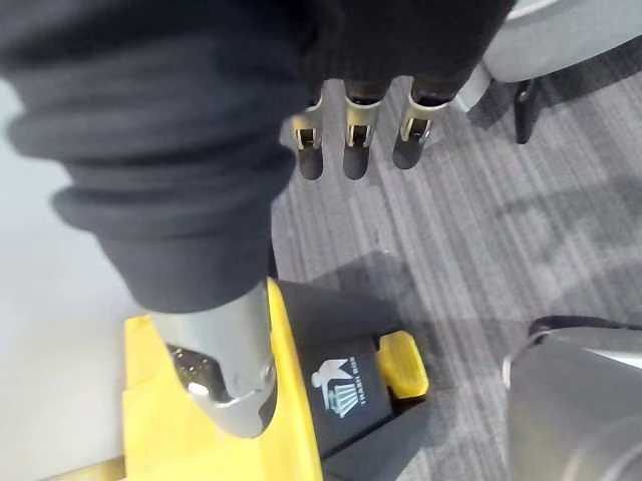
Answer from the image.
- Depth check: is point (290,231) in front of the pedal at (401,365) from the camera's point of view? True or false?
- false
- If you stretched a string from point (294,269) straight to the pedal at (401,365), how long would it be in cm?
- 39.6cm
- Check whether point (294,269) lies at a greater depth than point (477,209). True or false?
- true
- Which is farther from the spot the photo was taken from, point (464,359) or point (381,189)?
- point (381,189)
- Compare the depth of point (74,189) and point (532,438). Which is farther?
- point (532,438)
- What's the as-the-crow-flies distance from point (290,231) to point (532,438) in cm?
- 78.4cm
